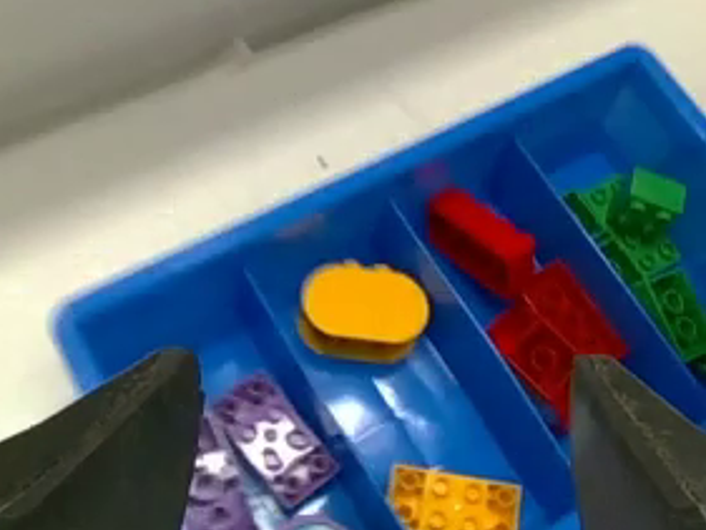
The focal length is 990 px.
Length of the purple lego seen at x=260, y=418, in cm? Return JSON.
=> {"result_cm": 6.3}
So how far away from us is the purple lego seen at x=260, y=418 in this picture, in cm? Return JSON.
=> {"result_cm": 47.6}
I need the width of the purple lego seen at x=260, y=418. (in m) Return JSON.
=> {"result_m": 0.031}
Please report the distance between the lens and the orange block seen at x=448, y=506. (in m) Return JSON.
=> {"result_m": 0.474}
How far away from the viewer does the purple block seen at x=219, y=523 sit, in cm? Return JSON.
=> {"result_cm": 45.1}
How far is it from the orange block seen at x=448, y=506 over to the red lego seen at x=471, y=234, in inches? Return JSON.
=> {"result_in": 5.4}
